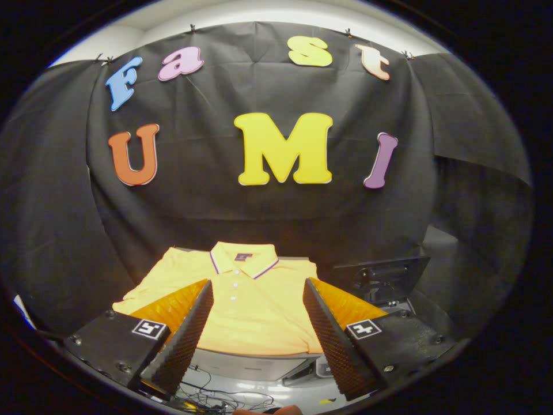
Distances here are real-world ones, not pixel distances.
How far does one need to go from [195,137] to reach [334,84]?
56.7cm

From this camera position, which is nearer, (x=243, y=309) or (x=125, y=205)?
(x=243, y=309)

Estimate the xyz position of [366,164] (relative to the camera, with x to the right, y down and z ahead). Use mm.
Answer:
(349, -190, 641)

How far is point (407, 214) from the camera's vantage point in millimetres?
714

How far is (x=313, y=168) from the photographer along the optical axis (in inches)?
24.73

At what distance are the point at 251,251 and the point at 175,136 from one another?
568 millimetres

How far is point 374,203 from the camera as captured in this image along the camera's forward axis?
28.12 inches

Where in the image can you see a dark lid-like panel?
(383, 276)

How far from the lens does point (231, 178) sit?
65.5cm

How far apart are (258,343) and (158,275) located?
27.4cm

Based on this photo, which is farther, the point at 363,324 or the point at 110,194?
the point at 110,194

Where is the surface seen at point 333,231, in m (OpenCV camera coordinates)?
(0.245, 0.118, 0.759)

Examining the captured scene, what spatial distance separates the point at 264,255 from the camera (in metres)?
0.39

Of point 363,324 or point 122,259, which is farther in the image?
point 122,259

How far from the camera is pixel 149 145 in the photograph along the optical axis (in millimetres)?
589

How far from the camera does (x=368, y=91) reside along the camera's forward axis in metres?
0.50

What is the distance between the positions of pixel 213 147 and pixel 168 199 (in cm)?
32.0

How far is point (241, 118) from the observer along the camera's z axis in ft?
1.82

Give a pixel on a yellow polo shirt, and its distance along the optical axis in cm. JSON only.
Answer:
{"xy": [245, 312], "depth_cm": 24.4}
